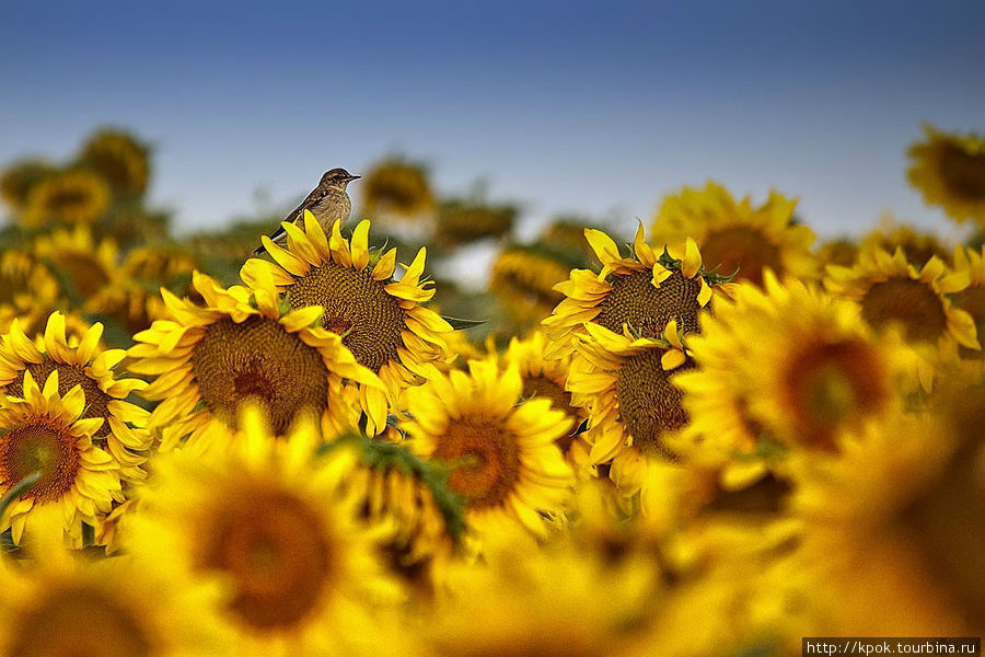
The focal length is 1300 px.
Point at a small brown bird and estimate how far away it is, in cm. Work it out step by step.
Position in the image: (321, 205)
Endpoints: (254, 253), (360, 176)
Span in the image = √((360 − 254)² + (253 − 176)²) = 131 px
Real span ≈ 12.5 cm
Depth = focal length × real span / span in the image = 1300 × 12.5 / 131 = 124.0 cm
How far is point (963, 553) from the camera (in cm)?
67.0
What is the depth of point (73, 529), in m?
1.117
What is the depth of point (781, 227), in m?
1.430
